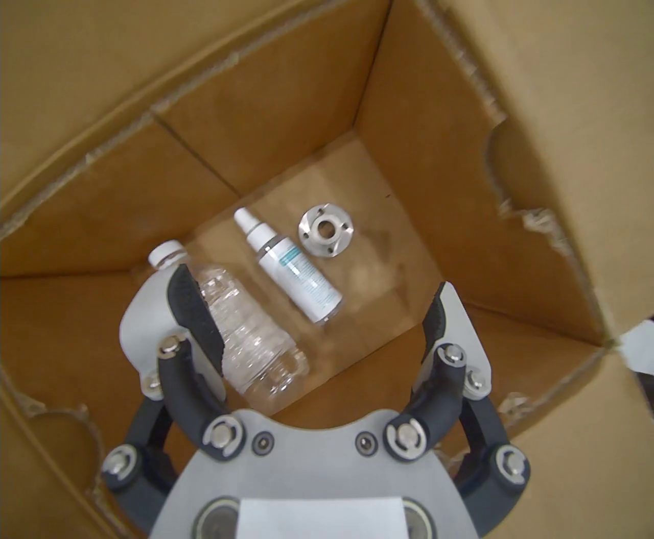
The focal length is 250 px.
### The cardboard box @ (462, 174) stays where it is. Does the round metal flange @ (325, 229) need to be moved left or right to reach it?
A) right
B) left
A

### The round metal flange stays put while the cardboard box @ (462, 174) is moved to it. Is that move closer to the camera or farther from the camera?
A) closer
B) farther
B

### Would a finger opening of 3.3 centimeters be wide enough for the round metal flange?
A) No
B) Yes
A

